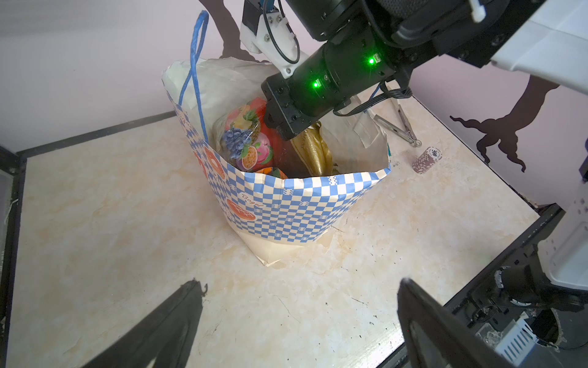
TCP lateral offset to the blue-and-white checked paper bag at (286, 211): Left by 12 millimeters.
